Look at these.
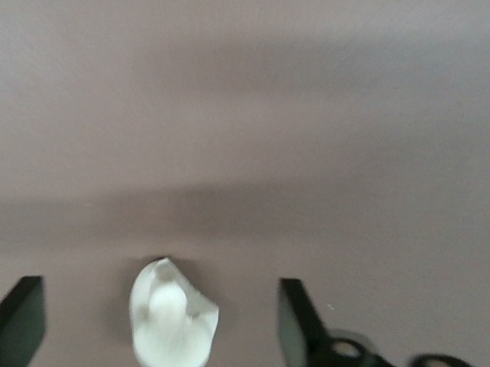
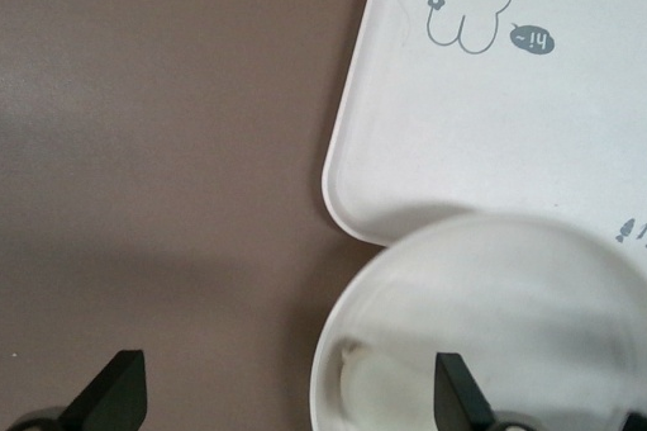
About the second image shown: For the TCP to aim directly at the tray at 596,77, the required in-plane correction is 178 mm right and 122 mm up.
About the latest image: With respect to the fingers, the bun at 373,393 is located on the right.
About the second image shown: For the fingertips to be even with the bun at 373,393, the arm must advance 109 mm.
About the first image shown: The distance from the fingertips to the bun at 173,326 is 81 mm.
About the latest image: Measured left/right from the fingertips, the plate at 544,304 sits 144 mm right.
